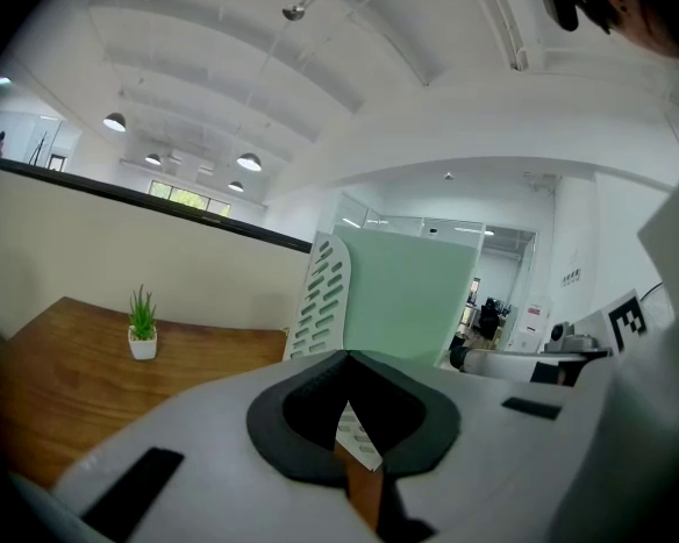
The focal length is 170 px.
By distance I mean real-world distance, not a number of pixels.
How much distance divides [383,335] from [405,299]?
5.5 cm

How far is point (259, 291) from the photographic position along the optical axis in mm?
478

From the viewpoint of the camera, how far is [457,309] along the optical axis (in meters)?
0.168

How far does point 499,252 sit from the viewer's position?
3.397 m

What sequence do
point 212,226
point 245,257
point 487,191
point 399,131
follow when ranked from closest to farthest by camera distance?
point 212,226 < point 245,257 < point 399,131 < point 487,191

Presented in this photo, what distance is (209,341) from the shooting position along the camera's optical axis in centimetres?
34.6

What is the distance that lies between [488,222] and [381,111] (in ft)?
8.358

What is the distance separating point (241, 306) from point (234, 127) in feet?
17.000

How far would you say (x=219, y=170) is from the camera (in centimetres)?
460.6

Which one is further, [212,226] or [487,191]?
[487,191]

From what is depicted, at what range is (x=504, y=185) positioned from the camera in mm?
2097

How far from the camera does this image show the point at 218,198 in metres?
4.946

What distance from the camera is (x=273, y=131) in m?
3.364

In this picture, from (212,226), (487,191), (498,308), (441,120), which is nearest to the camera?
(212,226)

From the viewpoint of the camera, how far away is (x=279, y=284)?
1.685 feet

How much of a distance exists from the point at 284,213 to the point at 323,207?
1777 mm

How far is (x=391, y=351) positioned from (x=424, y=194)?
154.85 inches

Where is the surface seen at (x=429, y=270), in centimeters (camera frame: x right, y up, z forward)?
(10.8, 0.1, 19.5)

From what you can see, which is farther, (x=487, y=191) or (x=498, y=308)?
(x=498, y=308)

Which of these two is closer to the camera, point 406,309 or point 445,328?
point 445,328

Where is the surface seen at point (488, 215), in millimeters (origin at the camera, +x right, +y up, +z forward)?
(2590, 956, 2381)

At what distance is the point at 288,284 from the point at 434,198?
3.668 metres

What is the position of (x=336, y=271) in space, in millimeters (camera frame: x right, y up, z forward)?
(-5, 0, 269)
